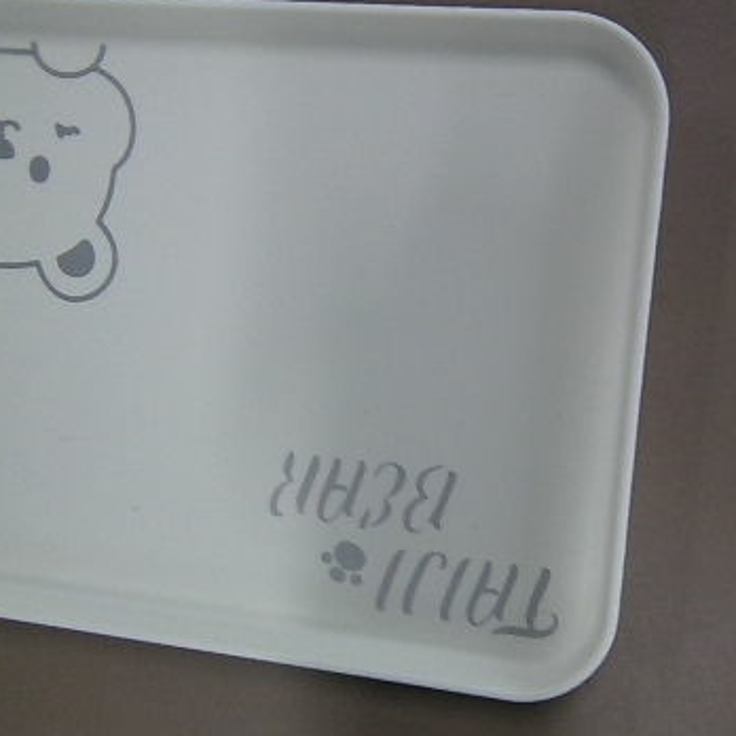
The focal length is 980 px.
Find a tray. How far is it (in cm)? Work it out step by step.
Location: (240, 335)
Opposite edges: (210, 649), (238, 1)
Apparent size = sqrt((238 - 210)^2 + (649 - 1)^2) = 649 px
Real size ≈ 22.5 cm
Depth = focal length * real size / apparent size = 980 * 22.5 / 649 = 34.0 cm
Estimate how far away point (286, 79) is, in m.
0.33
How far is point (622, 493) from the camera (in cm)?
32.0
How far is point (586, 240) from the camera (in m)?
0.32
